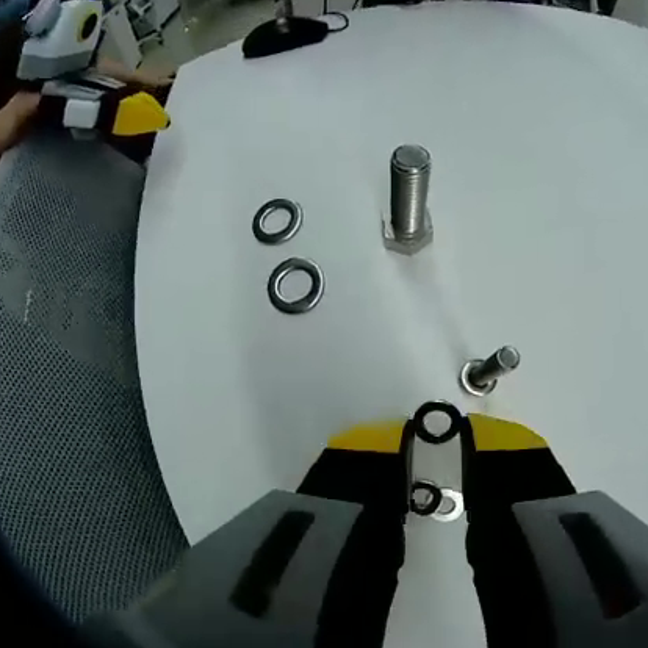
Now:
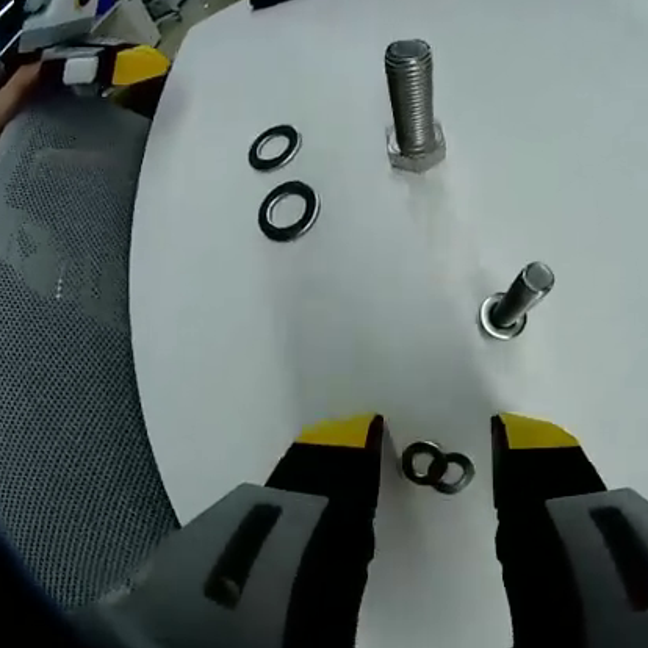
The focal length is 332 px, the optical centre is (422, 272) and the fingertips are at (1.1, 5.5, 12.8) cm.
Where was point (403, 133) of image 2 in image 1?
[397, 222]
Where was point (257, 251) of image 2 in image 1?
[268, 320]
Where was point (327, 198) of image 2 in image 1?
[330, 274]
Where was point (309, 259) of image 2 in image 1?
[315, 330]
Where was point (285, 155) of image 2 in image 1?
[288, 230]
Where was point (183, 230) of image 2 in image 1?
[191, 292]
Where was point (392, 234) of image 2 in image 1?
[388, 309]
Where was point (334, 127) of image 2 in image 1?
[331, 203]
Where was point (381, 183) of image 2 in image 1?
[375, 260]
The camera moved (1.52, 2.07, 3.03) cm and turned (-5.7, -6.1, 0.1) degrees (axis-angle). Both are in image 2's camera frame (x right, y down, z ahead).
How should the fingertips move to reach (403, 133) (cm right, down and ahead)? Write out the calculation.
Match in image 1: (397, 222)
Lens distortion: too large to triangulate
Depth by eye ≈ 15.1 cm
Right of the camera ≈ -0.9 cm
Down from the camera ≈ -6.7 cm
From the fingertips = (right, down, depth) - fingertips = (-0.9, -6.7, 15.1) - (1.1, 5.5, 12.8) = (-2.0, -12.2, 2.3) cm
If I closed now, would that point be between the fingertips? no
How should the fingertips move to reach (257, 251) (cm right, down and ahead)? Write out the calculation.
Match in image 1: (268, 320)
Lens distortion: significant, but it mostly cancels in the depth
Without the rotation = (268, 320) rotated by (5.7, 6.1, -0.1) degrees = (310, 286)
Disparity in x = 310 - 257 = 53 px
Pixels from centre = 310 - 422 = -112 px
Depth = (focal length × move right - pixels from centre × move ahead) / disparity = (332 × 1.52 - (-112) × 3.03) / 53 = (504.64 - (-339.36)) / 53 = 844 / 53 = 15.9 cm
Right of the camera ≈ -8.7 cm
Down from the camera ≈ -1.1 cm
From the fingertips = (right, down, depth) - fingertips = (-8.7, -1.1, 15.9) - (1.1, 5.5, 12.8) = (-9.8, -6.6, 3.1) cm
If I closed now, would that point be between the fingertips? no
